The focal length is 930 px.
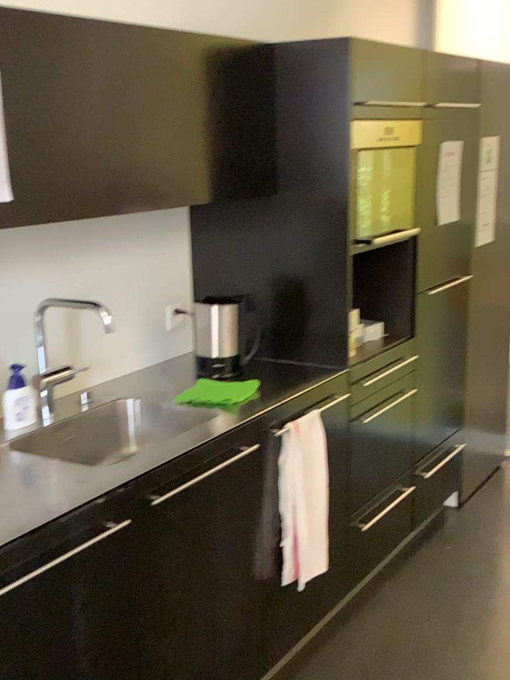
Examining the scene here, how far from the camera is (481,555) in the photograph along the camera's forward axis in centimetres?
359

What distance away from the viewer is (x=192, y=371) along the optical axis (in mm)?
2912

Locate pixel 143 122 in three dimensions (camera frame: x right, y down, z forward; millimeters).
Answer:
(-278, -545, 2361)

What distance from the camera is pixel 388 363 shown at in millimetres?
3304

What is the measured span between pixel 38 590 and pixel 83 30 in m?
1.24

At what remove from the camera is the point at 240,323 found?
2994mm

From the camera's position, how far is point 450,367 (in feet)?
12.8

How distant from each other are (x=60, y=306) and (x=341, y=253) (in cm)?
86

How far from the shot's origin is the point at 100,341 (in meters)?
2.87

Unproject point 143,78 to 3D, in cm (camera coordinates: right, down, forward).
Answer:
(-28, -65, 235)

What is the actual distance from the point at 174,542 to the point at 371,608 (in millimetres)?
1258

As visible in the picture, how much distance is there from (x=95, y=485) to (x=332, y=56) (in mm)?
1497

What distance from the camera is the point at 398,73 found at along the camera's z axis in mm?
3151

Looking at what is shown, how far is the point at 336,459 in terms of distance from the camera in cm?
303

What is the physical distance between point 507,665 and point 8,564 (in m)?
1.77

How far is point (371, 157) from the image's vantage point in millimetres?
3067

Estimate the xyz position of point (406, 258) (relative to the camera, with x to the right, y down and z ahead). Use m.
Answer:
(0.54, -0.29, 3.33)
